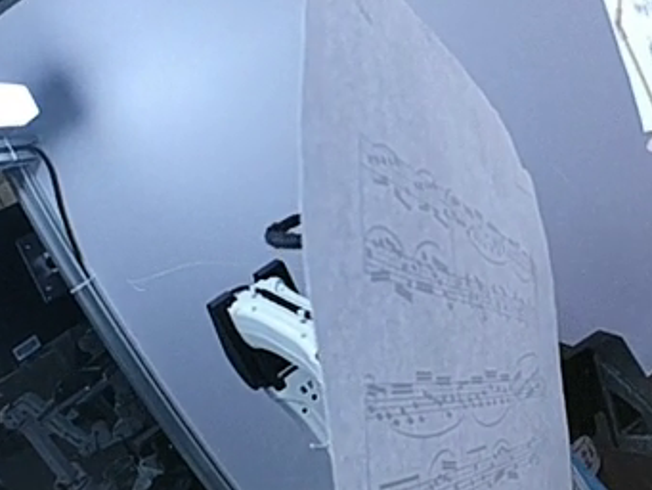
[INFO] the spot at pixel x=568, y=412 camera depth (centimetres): 33.8
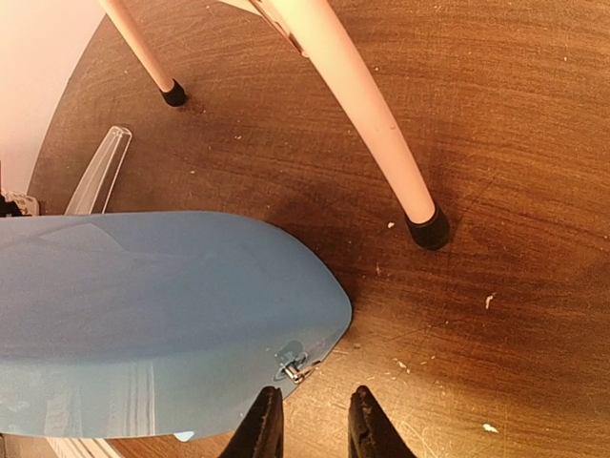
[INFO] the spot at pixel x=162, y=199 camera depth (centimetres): 25.5
